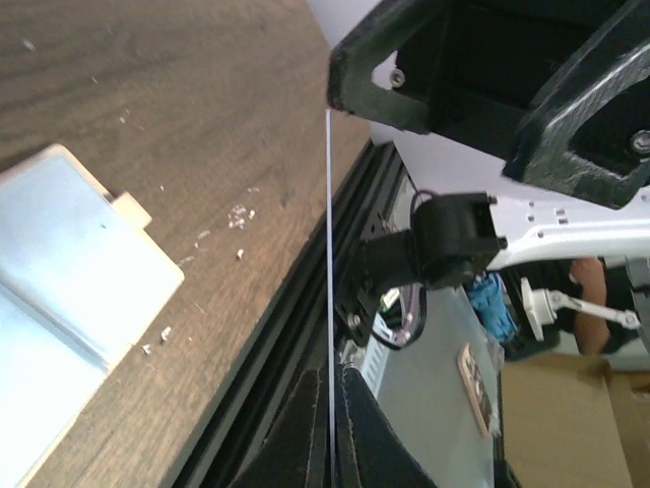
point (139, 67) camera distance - 28 cm.
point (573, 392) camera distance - 281 cm.
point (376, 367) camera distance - 43 cm.
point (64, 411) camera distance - 18 cm.
